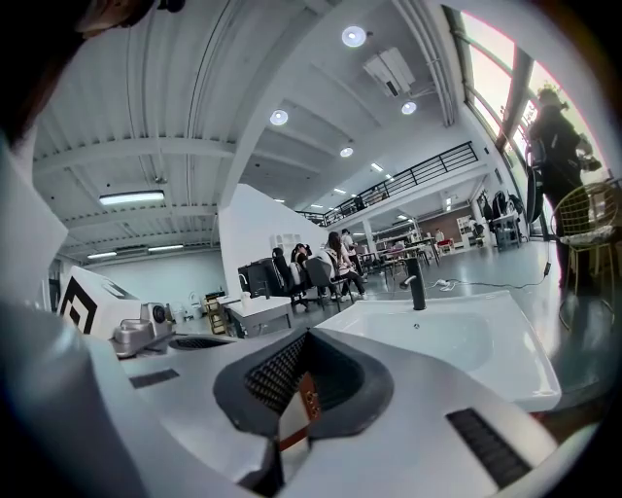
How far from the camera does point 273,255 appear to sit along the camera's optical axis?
8.244ft

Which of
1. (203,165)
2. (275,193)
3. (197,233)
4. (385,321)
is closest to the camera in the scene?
(385,321)

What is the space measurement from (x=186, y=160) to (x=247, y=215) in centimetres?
228.7

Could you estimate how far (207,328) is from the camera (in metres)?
3.155

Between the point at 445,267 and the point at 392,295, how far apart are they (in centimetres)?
181.1

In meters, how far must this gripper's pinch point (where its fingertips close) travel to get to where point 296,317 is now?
2.197

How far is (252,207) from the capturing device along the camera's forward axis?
4.015 metres

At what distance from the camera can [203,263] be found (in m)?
4.831

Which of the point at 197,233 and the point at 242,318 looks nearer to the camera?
the point at 242,318

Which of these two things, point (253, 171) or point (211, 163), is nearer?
point (211, 163)

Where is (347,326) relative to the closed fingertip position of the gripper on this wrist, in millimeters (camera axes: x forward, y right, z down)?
(360, 133, 187)

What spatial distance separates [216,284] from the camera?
4969 millimetres

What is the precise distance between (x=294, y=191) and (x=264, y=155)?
3241 millimetres

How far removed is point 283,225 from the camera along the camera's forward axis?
14.984 ft

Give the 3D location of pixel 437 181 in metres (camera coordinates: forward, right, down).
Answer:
(3.848, 4.431, -2.596)

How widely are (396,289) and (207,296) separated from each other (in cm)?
415.4

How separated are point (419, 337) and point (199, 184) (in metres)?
3.403

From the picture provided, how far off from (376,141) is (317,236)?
16.578ft

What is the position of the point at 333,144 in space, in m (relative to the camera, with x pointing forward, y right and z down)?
(5.835, 1.079, -5.178)

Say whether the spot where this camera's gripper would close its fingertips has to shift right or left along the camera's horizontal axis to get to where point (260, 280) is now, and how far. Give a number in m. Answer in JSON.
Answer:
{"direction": "left", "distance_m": 0.953}

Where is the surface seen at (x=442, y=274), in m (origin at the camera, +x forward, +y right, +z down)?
(2.159, 2.430, 0.348)

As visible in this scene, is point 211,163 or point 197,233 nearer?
point 211,163

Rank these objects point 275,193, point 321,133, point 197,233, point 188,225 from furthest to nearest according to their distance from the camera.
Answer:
1. point 275,193
2. point 321,133
3. point 197,233
4. point 188,225

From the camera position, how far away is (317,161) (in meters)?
6.810

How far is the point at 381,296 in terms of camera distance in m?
2.151

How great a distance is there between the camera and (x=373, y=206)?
5.900 m

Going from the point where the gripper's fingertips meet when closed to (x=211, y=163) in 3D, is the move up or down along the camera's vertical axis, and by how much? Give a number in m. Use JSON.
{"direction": "up", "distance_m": 1.515}
